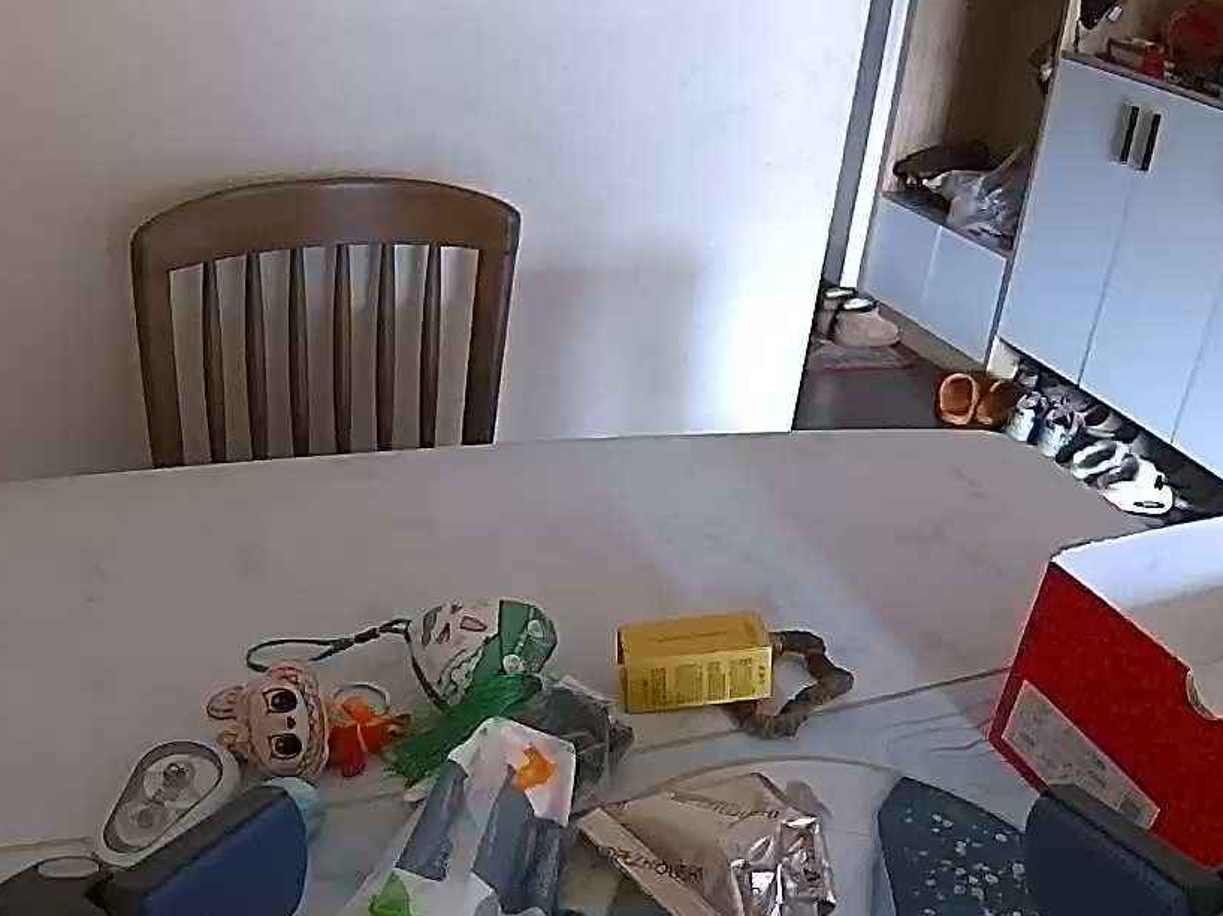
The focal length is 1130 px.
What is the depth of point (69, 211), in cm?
108.6
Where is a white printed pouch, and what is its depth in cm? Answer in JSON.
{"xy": [459, 859], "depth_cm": 38.1}
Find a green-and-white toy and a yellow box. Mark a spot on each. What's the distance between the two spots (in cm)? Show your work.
Green-and-white toy: at (486, 637), depth ≈ 51.6 cm
Yellow box: at (694, 662), depth ≈ 52.4 cm
Gap across the image ≈ 9.7 cm
Depth gap = 52.4 - 51.6 = 0.8 cm
Total distance = √(gap across the image² + depth gap²) = √(9.7² + 0.8²) = 9.7 cm
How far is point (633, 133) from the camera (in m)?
1.386
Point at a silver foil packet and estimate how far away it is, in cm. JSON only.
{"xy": [731, 855], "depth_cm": 44.4}
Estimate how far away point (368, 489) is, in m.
0.673
